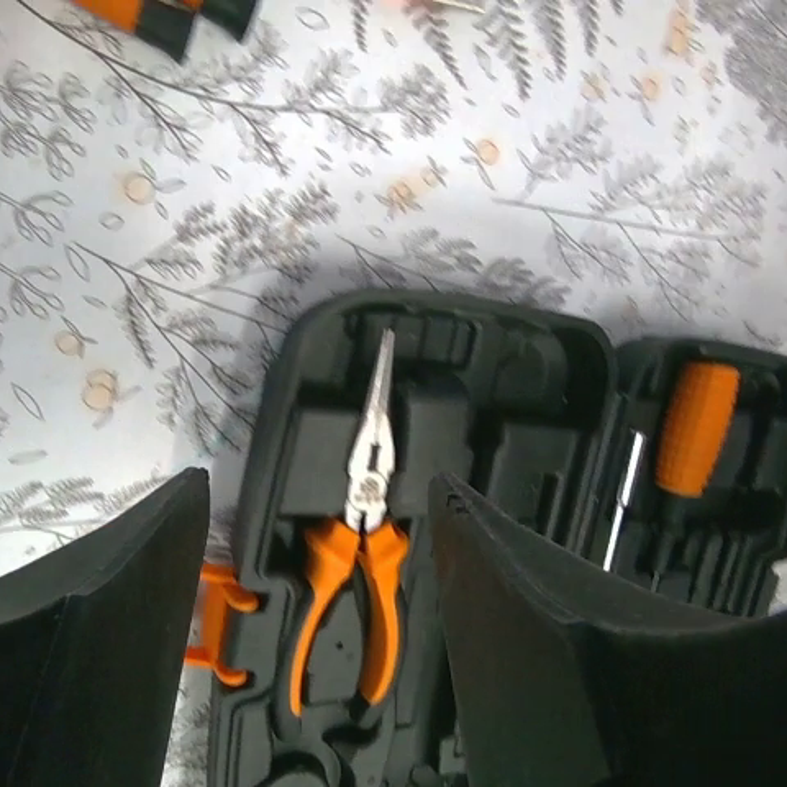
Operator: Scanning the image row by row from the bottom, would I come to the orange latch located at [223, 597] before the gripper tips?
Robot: Yes.
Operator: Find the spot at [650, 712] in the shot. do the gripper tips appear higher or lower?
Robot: Higher.
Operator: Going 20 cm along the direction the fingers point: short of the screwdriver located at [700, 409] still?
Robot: No.
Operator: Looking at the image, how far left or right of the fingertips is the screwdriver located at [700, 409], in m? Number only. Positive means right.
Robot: +0.172
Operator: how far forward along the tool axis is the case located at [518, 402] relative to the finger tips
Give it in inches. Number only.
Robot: 3.4
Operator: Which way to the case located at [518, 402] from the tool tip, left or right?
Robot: right
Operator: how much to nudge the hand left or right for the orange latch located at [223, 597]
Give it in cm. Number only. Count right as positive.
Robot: -3.3
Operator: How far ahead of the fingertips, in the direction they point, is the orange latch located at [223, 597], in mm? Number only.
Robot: 7
